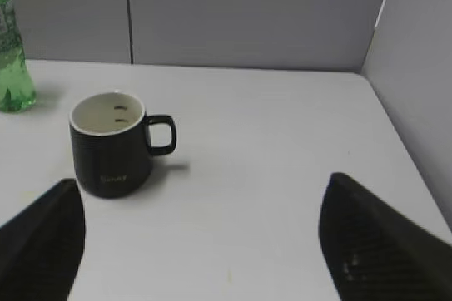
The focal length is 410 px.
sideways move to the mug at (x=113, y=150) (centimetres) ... left 8.8
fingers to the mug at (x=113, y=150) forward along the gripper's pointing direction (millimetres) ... 267
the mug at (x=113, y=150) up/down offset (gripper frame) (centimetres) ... down 12.4
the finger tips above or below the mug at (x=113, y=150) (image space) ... below
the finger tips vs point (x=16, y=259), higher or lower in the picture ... higher
